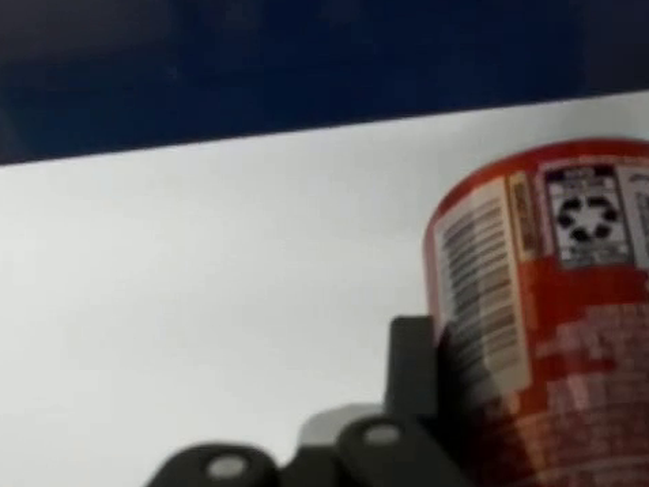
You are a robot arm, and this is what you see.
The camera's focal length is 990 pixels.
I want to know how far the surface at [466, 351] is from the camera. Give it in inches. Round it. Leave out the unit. 6
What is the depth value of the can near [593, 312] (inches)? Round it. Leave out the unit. 6
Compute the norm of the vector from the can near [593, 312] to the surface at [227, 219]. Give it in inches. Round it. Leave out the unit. 5
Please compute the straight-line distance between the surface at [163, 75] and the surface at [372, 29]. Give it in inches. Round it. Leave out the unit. 2
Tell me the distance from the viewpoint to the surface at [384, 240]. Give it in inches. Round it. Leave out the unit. 10
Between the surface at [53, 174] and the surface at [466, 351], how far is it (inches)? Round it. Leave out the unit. 5
